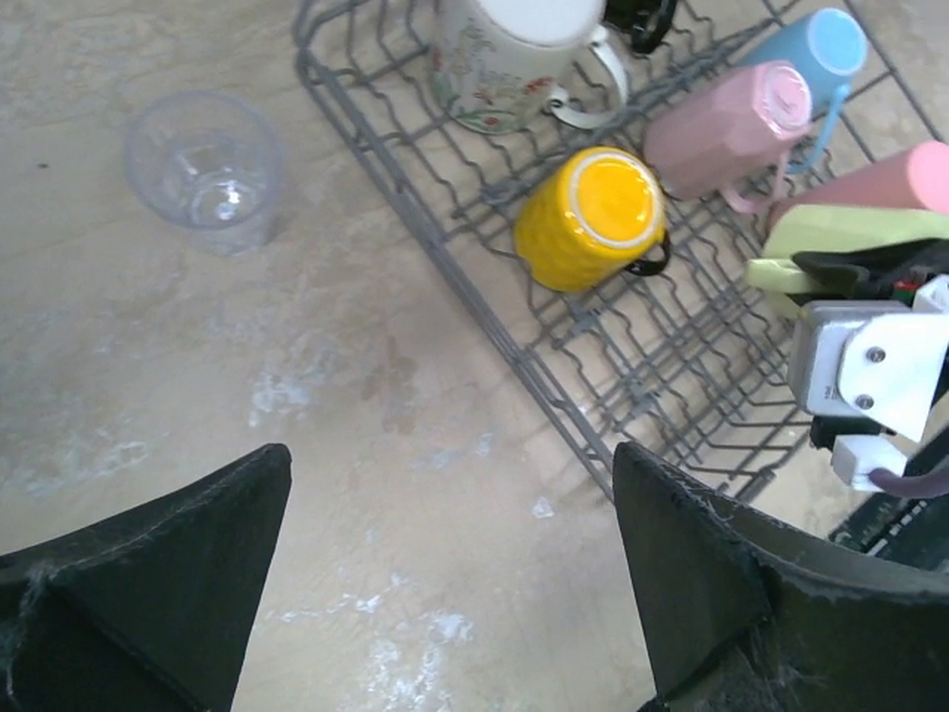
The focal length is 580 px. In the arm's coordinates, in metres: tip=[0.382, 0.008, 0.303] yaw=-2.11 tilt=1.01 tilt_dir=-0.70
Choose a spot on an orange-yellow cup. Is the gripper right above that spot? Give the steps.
Orange-yellow cup: pixel (595, 215)
Spot straight below the gripper: (371, 456)
Gap right in the image: about 0.138 m
Gap up in the image: about 0.161 m
Image right, in the arm's axes = (cos(yaw), sin(yaw)) = (cos(-2.11), sin(-2.11)) = (-0.513, -0.858)
Image up, in the arm's axes = (-sin(yaw), cos(yaw)) = (0.858, -0.513)
Move = gap right * image right + gap up * image up = 0.138 * (-0.513, -0.858) + 0.161 * (0.858, -0.513) = (0.067, -0.201) m
New position = tip + move = (0.382, 0.008) + (0.067, -0.201) = (0.449, -0.193) m
Distance to move = sqrt(0.067^2 + (-0.201)^2) = 0.212 m
Lined up (within 0.02 m)? 0.212 >= 0.02, so no
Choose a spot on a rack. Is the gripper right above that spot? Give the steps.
Rack: pixel (670, 359)
Spot straight below the gripper: (371, 456)
Gap right in the image: about 0.253 m
Gap up in the image: about 0.081 m
Image right, in the arm's axes = (cos(yaw), sin(yaw)) = (cos(-2.11), sin(-2.11)) = (-0.513, -0.858)
Image up, in the arm's axes = (-sin(yaw), cos(yaw)) = (0.858, -0.513)
Move = gap right * image right + gap up * image up = 0.253 * (-0.513, -0.858) + 0.081 * (0.858, -0.513) = (-0.060, -0.259) m
New position = tip + move = (0.382, 0.008) + (-0.060, -0.259) = (0.322, -0.251) m
Distance to move = sqrt((-0.060)^2 + (-0.259)^2) = 0.266 m
Lined up (within 0.02 m)? 0.266 >= 0.02, so no
